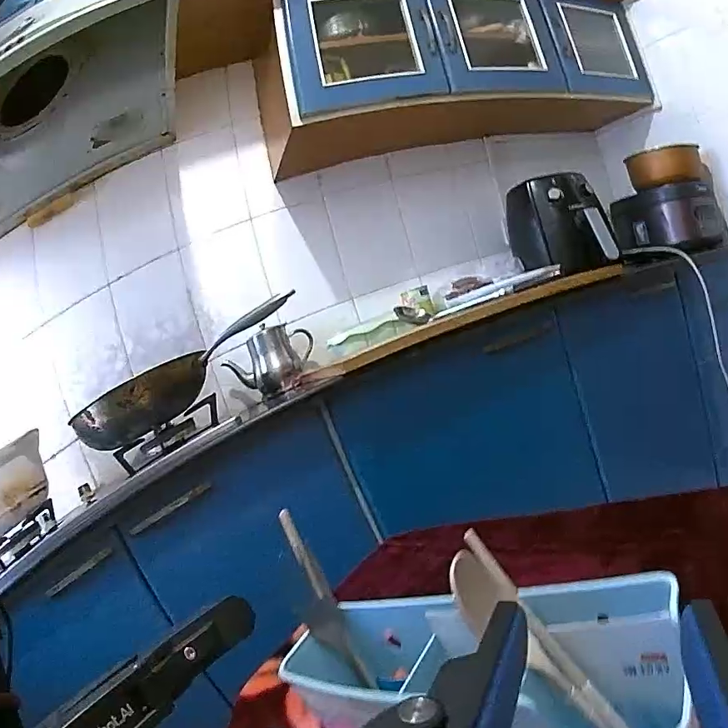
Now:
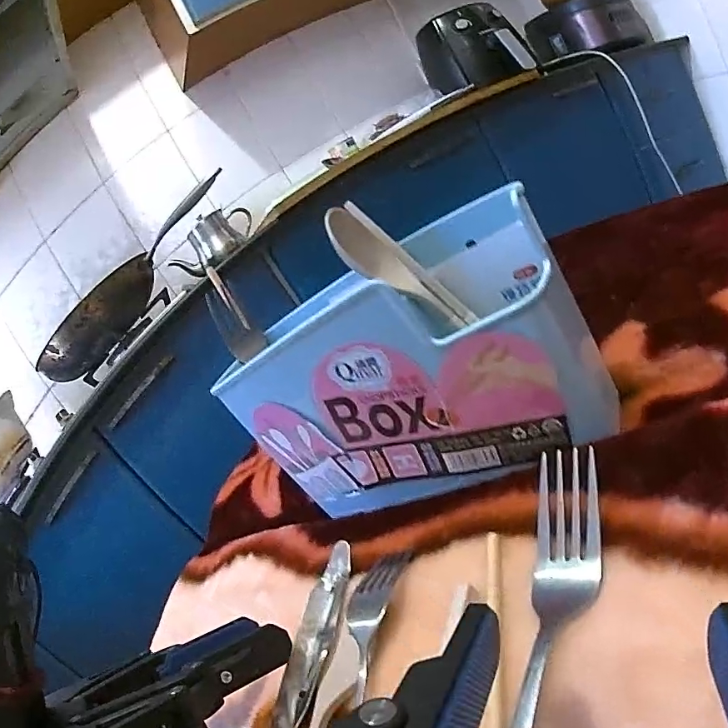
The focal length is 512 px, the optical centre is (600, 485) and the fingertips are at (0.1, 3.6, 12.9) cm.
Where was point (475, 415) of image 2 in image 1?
out of view
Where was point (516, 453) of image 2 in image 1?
out of view
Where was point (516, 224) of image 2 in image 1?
[660, 615]
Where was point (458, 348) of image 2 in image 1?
out of view
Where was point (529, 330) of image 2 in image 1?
out of view
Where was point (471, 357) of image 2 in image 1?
out of view
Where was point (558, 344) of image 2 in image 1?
out of view
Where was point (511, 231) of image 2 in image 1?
[654, 621]
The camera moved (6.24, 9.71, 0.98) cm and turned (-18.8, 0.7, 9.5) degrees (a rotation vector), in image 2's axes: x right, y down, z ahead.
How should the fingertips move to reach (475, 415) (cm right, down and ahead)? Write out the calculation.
Match in image 1: out of view, so can't triangulate
Depth by eye ≈ 21.3 cm
Right of the camera ≈ -5.4 cm
Down from the camera ≈ -3.0 cm
Offset = (right, down, depth) − fingertips = (-5.4, -3.0, 21.3) − (0.1, 3.6, 12.9) = (-5.5, -6.6, 8.4) cm
Would the fingertips close on that exact spot? no
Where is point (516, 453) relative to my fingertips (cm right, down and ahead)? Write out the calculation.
Match in image 1: out of view, so can't triangulate
Depth by eye ≈ 22.9 cm
Right of the camera = (x − centre x) × depth / focal length = (516 − 600) × 22.9 / 512 = -3.8 cm
Down from the camera = (y − centre y) × depth / focal length = (453 − 485) × 22.9 / 512 = -1.4 cm
Offset = (right, down, depth) − fingertips = (-3.8, -1.4, 22.9) − (0.1, 3.6, 12.9) = (-3.9, -5.0, 10.0) cm
Would the fingertips close on that exact spot? no
